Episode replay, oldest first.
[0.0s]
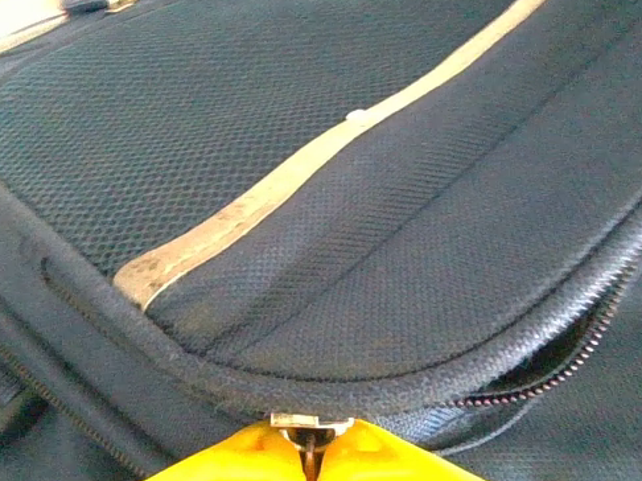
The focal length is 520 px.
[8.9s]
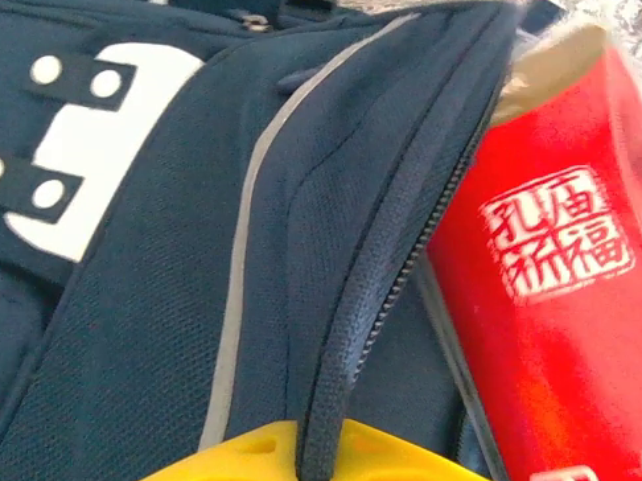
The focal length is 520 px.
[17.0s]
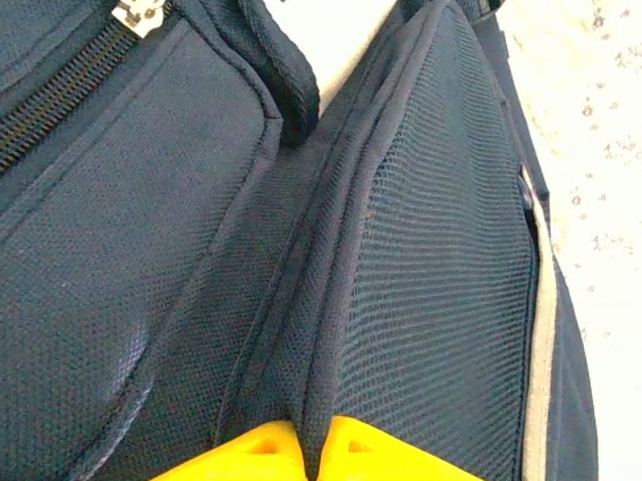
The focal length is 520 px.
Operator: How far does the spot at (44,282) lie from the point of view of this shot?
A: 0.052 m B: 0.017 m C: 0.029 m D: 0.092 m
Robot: D
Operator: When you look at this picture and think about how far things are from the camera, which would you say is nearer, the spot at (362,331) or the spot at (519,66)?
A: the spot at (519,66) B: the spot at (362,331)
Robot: B
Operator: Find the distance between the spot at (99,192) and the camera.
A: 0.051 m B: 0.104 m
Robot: B
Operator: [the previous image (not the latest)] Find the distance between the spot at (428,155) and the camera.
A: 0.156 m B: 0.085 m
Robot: B
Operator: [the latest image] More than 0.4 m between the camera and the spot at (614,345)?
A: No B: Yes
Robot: B
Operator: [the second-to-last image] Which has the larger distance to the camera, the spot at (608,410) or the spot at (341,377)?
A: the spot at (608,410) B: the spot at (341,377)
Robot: A
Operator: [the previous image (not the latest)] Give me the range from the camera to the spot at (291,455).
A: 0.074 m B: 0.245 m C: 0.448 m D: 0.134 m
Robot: A
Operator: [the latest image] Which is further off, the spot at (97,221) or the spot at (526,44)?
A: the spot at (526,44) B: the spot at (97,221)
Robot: A
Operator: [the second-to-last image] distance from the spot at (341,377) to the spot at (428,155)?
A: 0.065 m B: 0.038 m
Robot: B
